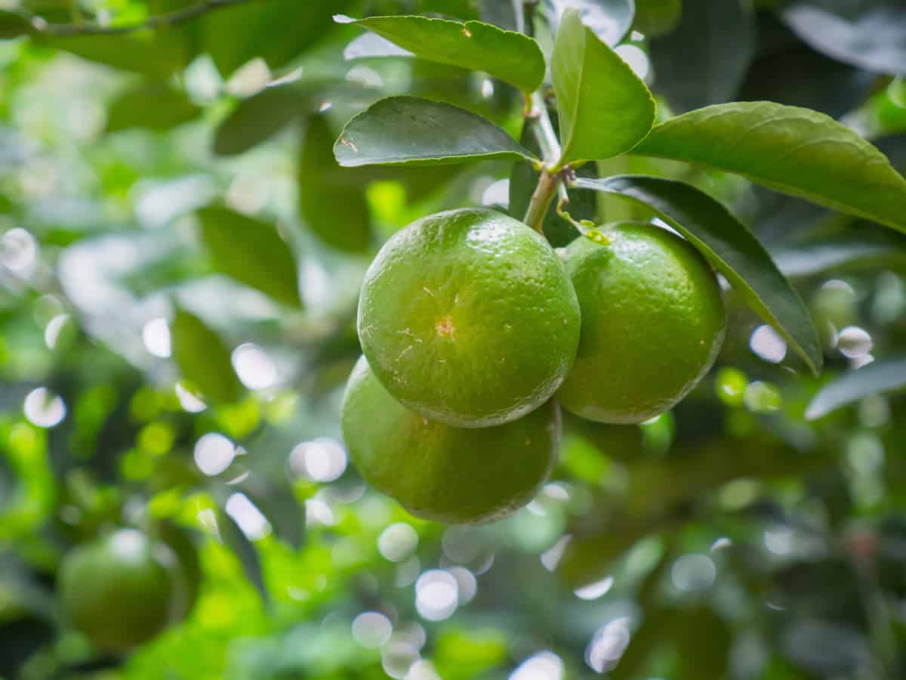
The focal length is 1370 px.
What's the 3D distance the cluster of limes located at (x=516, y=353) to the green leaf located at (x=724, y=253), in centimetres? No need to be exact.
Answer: approx 6 centimetres
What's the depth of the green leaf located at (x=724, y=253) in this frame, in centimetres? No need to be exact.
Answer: Somewhere near 34 centimetres.
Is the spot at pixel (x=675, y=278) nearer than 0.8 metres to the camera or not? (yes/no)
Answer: yes
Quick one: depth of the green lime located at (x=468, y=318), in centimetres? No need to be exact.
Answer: 31 centimetres from the camera.
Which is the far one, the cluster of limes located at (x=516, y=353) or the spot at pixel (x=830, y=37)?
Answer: Looks like the spot at pixel (x=830, y=37).
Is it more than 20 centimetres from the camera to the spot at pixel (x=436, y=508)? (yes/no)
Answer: yes
